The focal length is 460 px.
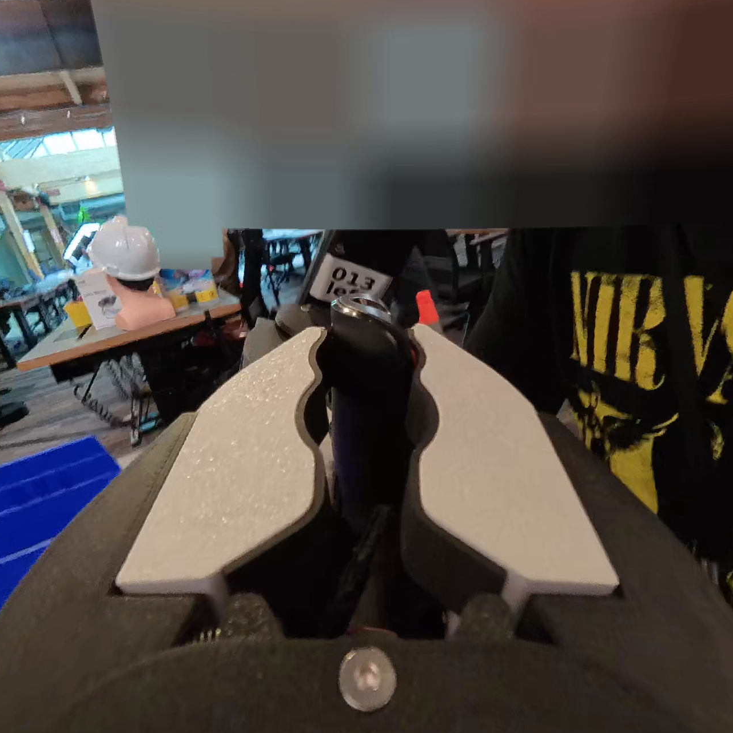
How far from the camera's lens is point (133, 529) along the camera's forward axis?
0.069 m

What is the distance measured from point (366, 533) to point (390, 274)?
0.517 ft

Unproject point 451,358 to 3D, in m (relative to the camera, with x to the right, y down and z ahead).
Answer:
(0.020, -0.002, 0.108)

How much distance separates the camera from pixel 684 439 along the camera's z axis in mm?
266

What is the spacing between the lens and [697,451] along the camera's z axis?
260 millimetres

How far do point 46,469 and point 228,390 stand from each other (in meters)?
0.557

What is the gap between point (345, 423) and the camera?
0.414 ft

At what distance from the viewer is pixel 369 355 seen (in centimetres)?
11.7

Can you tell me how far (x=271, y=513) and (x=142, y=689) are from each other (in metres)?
0.027

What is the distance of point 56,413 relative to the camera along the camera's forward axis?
3.531 m

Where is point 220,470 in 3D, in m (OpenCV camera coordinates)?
(-0.025, 0.018, 0.079)

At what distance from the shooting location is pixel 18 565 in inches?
13.44

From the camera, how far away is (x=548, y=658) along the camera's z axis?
51mm

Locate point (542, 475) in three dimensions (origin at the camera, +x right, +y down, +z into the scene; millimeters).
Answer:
(30, 18, 78)

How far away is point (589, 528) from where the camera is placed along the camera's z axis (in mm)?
69
